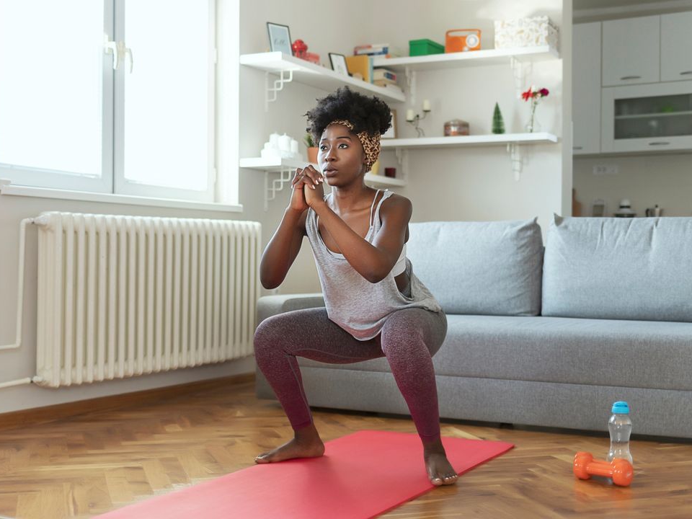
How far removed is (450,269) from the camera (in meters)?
3.78

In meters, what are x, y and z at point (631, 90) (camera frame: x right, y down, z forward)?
(2.03, -1.20, 6.27)

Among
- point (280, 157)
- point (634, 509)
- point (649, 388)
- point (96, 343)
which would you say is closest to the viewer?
point (634, 509)

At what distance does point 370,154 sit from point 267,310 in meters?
1.24

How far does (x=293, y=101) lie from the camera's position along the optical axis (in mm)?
4830

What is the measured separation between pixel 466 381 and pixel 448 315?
50 cm

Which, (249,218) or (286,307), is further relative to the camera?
(249,218)

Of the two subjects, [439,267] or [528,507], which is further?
[439,267]

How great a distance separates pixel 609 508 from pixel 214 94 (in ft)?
9.68

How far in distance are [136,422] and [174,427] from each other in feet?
0.59

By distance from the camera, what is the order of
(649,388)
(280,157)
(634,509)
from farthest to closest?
(280,157)
(649,388)
(634,509)

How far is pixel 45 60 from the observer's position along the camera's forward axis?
3537mm

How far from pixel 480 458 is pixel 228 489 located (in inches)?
31.2

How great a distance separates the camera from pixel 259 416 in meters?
3.49

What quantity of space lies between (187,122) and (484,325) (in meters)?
1.86

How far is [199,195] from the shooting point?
433 centimetres

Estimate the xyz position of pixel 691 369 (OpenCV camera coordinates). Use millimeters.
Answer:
(1125, 358, 2875)

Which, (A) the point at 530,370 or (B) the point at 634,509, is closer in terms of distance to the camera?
(B) the point at 634,509

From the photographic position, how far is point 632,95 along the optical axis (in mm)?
6265

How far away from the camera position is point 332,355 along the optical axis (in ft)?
8.35

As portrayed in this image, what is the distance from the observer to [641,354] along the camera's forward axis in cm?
294

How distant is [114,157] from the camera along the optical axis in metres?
3.85

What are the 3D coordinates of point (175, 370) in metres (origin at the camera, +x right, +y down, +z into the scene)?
(-0.77, 0.50, 4.01)
